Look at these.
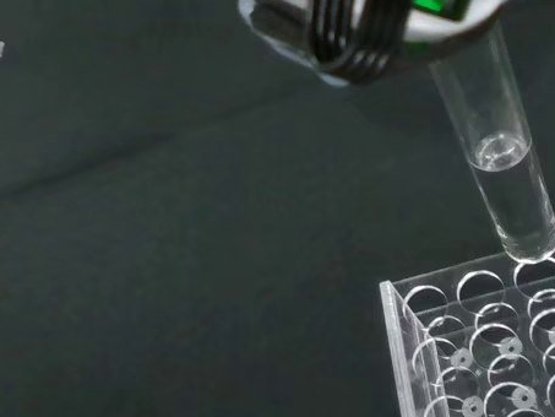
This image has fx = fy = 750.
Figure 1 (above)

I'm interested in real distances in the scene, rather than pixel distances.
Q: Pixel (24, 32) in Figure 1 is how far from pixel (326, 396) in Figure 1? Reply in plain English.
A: I'd say 483 millimeters.
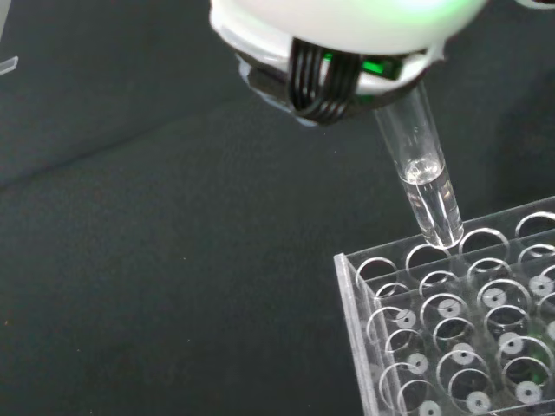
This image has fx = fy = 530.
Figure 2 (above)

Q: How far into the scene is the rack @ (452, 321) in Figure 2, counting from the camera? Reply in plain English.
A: Roughly 282 millimeters.
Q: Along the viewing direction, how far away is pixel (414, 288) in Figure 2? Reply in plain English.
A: It's roughly 296 millimeters from the lens.
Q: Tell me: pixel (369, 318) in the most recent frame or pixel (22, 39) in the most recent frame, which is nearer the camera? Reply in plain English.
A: Pixel (369, 318) in the most recent frame, it seems.
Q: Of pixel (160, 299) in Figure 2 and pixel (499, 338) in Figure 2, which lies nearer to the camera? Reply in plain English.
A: Pixel (499, 338) in Figure 2 is the nearer one.
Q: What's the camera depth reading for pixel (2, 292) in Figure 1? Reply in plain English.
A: Somewhere near 540 millimeters.
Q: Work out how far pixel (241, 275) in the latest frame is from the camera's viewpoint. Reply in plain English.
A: 356 millimeters.
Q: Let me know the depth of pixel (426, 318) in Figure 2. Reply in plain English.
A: About 288 millimeters.
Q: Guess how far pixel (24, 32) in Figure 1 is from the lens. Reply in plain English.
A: Depth: 704 millimeters.
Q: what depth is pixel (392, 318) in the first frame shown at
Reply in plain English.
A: The camera is 315 millimeters from pixel (392, 318) in the first frame shown.
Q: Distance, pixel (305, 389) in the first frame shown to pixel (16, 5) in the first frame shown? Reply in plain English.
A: About 520 millimeters, straight-line.
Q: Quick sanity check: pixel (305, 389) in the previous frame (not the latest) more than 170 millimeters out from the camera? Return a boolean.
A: true
